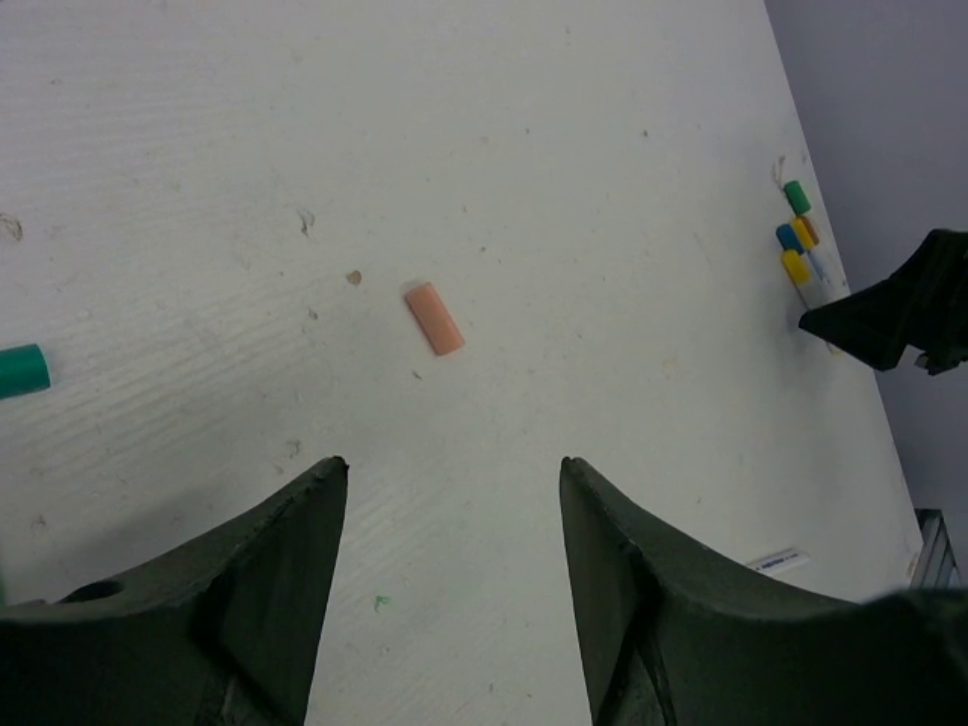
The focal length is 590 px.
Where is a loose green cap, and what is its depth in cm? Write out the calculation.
Location: (18, 372)
Opposite edges: (17, 346), (26, 394)
Apparent size = √((26 - 17)² + (394 - 346)²) = 49 px
True size ≈ 1.3 cm
Distance from the camera = focal length · true size / apparent size = 590 · 1.3 / 49 = 15.7 cm
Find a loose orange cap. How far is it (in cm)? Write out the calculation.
Location: (434, 318)
Opposite edges: (415, 287), (452, 351)
Apparent size = √((452 - 415)² + (351 - 287)²) = 74 px
True size ≈ 3.1 cm
Distance from the camera = focal length · true size / apparent size = 590 · 3.1 / 74 = 24.7 cm
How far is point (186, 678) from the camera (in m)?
0.064
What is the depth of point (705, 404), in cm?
39.0
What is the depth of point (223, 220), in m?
0.203
